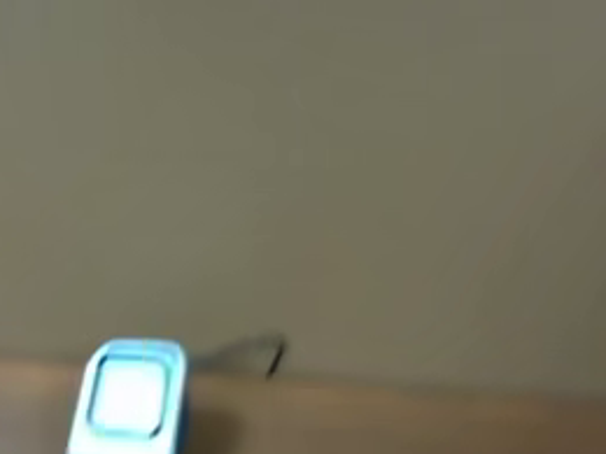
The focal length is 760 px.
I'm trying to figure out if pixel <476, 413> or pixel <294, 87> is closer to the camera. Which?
Pixel <294, 87>
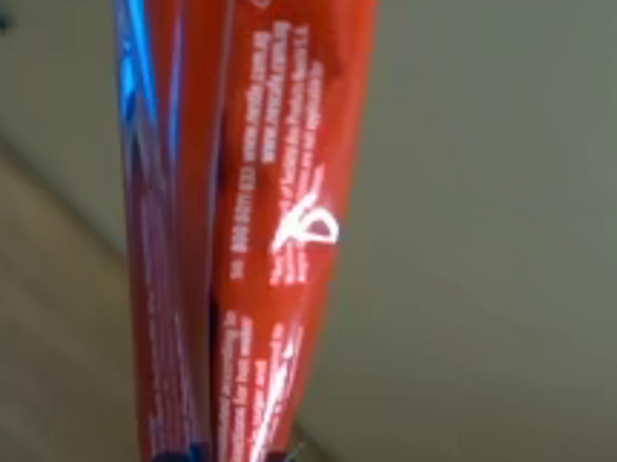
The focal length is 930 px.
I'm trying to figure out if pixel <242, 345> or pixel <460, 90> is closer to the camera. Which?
Pixel <242, 345>
